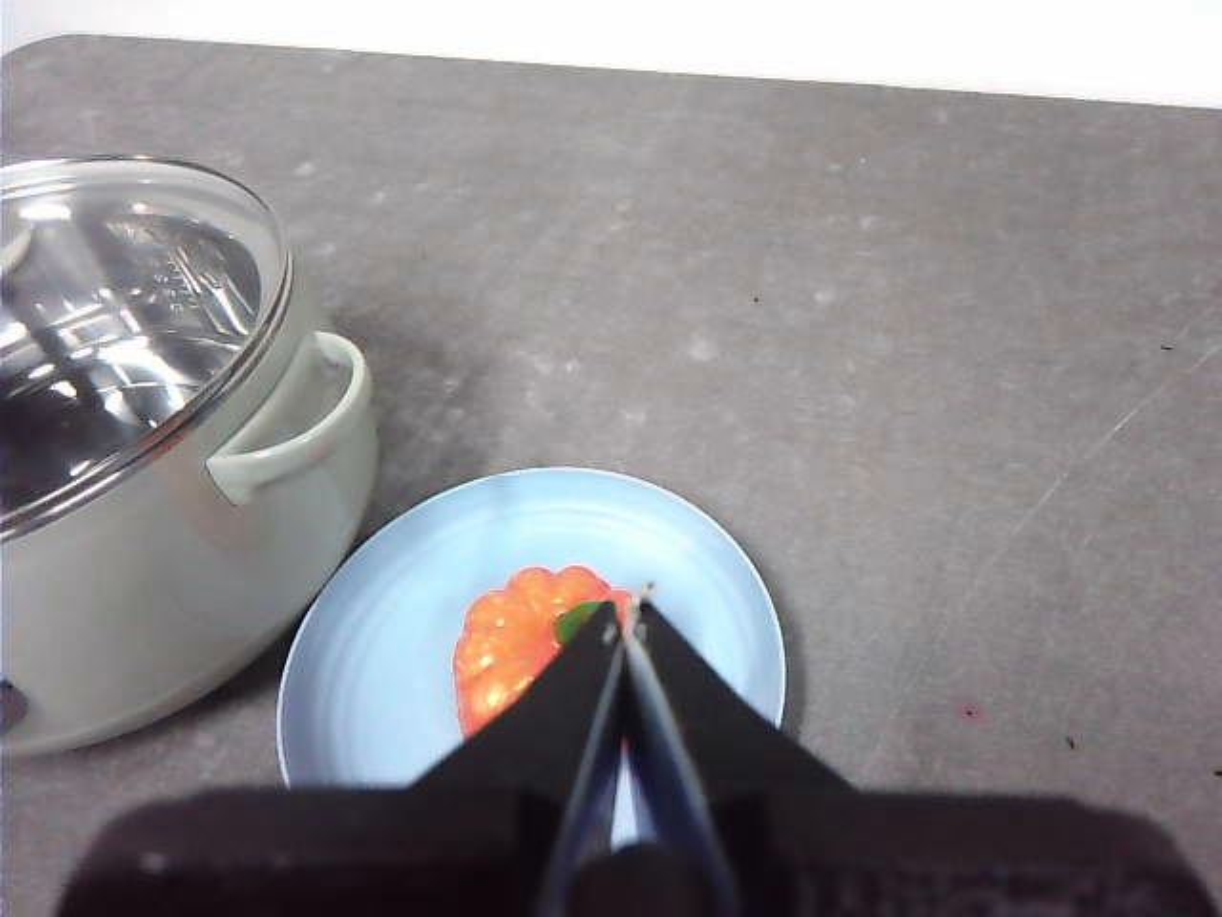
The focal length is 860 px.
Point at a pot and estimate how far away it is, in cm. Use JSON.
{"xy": [188, 440], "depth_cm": 29.1}
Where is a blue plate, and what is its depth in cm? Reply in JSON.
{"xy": [367, 717], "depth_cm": 35.6}
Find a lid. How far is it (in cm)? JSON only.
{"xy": [142, 266], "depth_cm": 41.4}
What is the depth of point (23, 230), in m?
0.392
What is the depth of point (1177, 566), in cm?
38.0
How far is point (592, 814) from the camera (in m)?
0.096
